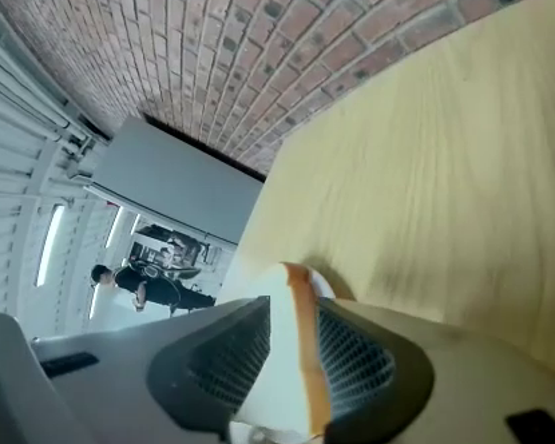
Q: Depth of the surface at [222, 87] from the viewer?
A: It's 0.659 m away.
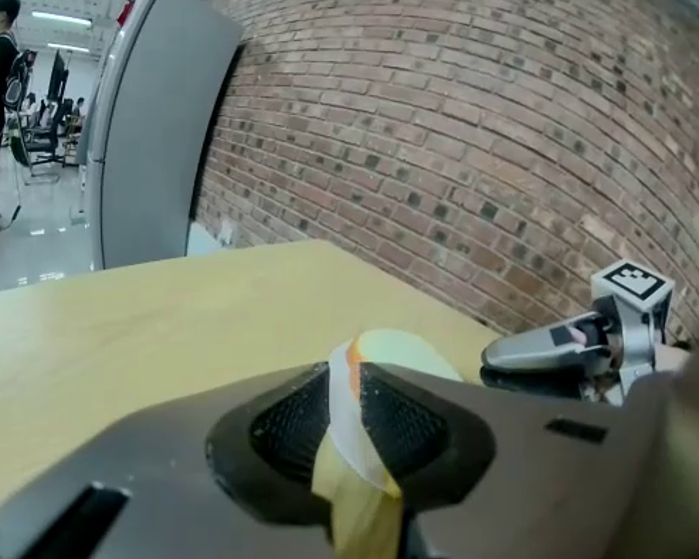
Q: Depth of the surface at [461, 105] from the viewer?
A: It's 0.468 m away.
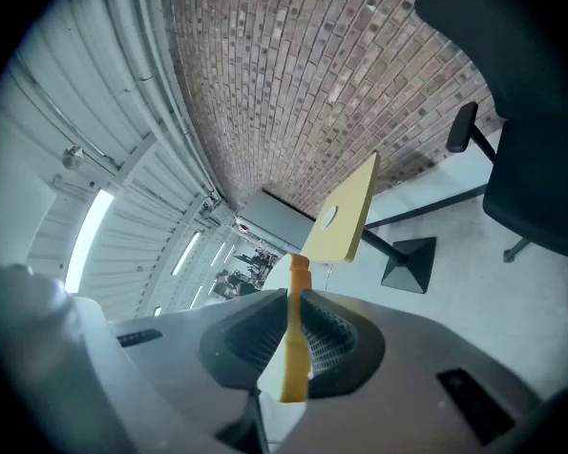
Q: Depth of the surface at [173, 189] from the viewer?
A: It's 2.431 m away.
